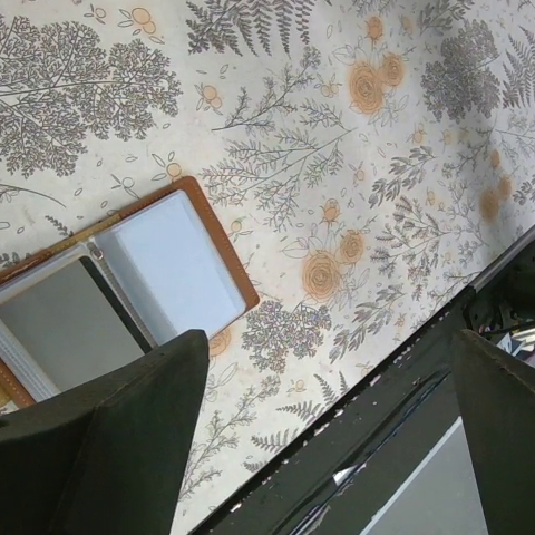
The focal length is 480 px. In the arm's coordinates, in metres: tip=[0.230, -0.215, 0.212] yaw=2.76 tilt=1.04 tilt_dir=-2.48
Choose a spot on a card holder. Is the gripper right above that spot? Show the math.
Card holder: at (140, 279)
Going straight down, the gripper lands at: (133, 295)
Offset right in the image: about 0.005 m
Offset up in the image: about 0.009 m
Image right, in the arm's axes = (cos(yaw), sin(yaw)) = (cos(2.76), sin(2.76)) = (-0.928, 0.372)
Image up, in the arm's axes = (-sin(yaw), cos(yaw)) = (-0.372, -0.928)
Move = offset right * image right + offset up * image up = 0.005 * (-0.928, 0.372) + 0.009 * (-0.372, -0.928) = (-0.008, -0.006) m
Target = tip + move = (0.230, -0.215) + (-0.008, -0.006) = (0.222, -0.221) m
Length of the move = sqrt((-0.008)^2 + (-0.006)^2) = 0.010 m
Lined up (within 0.02 m)? 0.010 < 0.02, so yes
